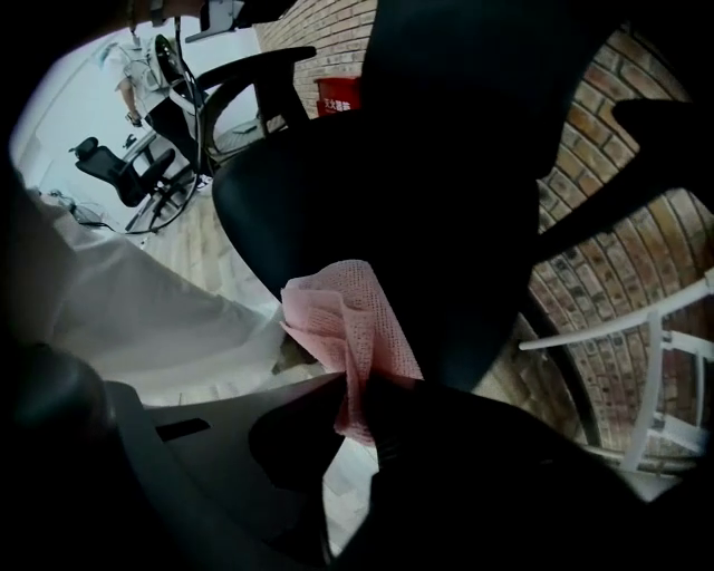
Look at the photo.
Is it the spot at [212, 247] or the spot at [359, 400] that's closer to the camera?
the spot at [359, 400]
I want to know how far the spot at [212, 247] is from the spot at [358, 413]. Use inches.
42.2 inches
how far away is the spot at [271, 201] from the spot at [225, 195]
Use inches.
3.9 inches
What is the depth value of the spot at [356, 319] in inches?
4.3 inches
How much distance lies between the spot at [359, 400] and the spot at [356, 319], point to point in inches?
2.1 inches
Give the depth of the spot at [234, 158] relative to the camera. Use inches.
8.2 inches
